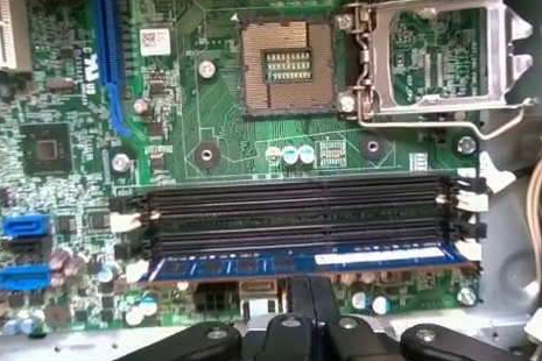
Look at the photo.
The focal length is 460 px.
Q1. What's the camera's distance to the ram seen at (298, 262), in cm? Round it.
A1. 20 cm

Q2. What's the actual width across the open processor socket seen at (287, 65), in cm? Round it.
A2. 4 cm

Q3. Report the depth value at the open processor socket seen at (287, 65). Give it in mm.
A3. 204 mm

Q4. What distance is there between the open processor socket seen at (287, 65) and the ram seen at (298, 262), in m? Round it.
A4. 0.09 m

